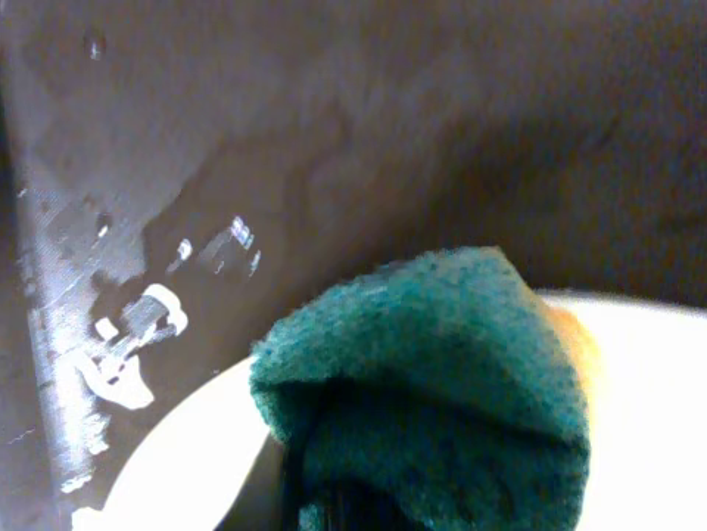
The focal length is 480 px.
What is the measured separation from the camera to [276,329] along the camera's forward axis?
101 millimetres

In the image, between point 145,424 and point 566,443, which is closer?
point 566,443

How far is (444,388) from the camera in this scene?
8.4cm

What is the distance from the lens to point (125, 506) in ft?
0.425

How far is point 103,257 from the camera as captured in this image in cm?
10.1

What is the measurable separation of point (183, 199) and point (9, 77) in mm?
41

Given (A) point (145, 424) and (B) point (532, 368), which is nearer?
(B) point (532, 368)

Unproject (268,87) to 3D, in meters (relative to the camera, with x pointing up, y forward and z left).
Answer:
(0.032, 0.084, 0.015)

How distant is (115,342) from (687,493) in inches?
4.95

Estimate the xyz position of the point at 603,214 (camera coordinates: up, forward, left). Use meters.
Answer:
(0.009, 0.085, -0.043)

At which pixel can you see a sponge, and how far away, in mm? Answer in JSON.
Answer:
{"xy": [438, 385], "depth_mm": 84}

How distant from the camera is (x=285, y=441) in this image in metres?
0.078

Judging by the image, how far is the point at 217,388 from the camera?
0.359 ft

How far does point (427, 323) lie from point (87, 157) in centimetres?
7.5

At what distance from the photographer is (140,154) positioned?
9.2cm

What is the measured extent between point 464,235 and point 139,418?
9.1 cm

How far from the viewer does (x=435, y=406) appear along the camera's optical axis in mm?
85

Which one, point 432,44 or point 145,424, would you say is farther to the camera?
point 145,424
